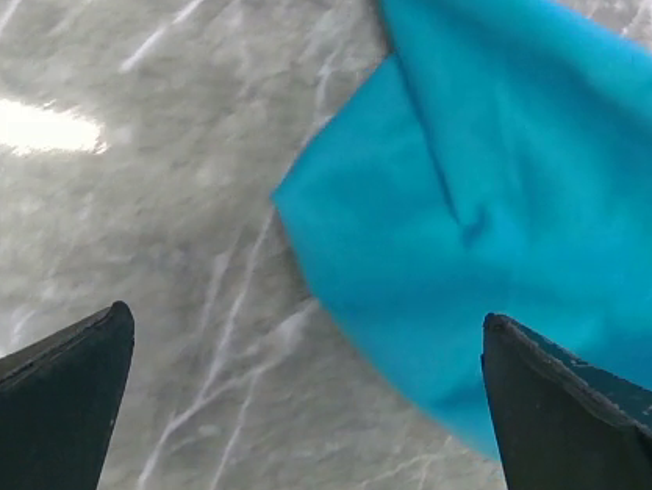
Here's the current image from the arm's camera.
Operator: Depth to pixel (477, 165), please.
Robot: 27.7 centimetres
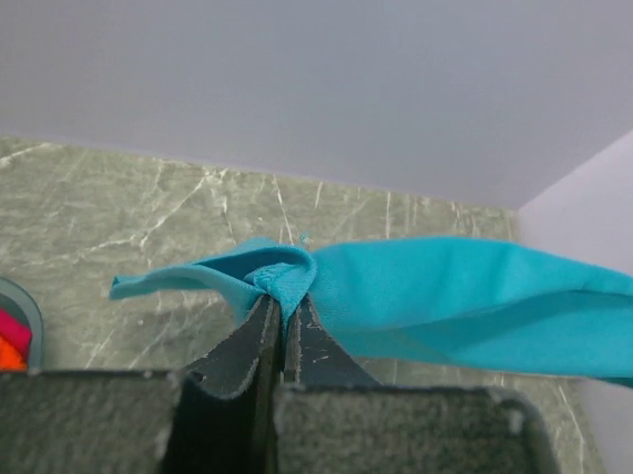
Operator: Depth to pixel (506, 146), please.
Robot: 79.7 centimetres
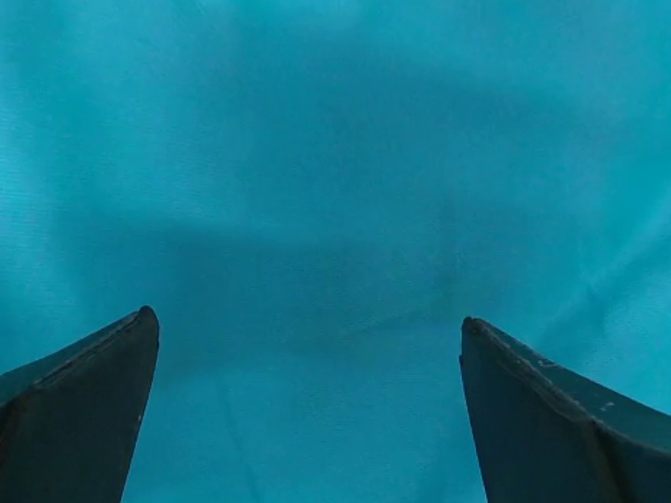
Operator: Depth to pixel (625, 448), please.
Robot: 6.7 centimetres
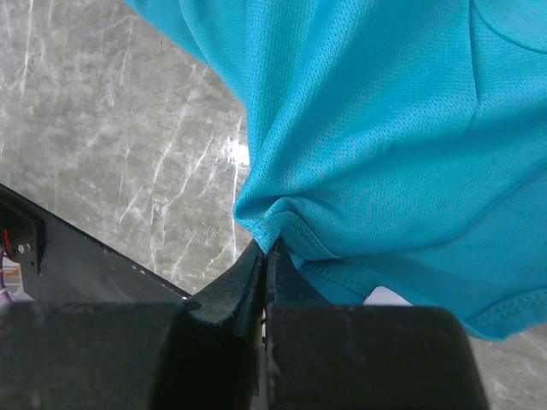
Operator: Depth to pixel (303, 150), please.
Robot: 14.5 centimetres
